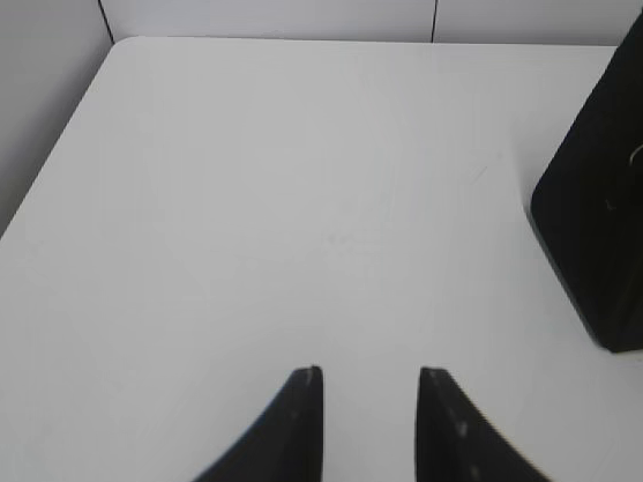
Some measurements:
Q1. How far off is the bag @ x=628, y=207 from whoever took this picture?
1. 63.0 cm
2. 35.3 cm
A1. 2

Q2. hmm, the bag @ x=628, y=207... left of my hand or right?
1. right
2. left
A2. 1

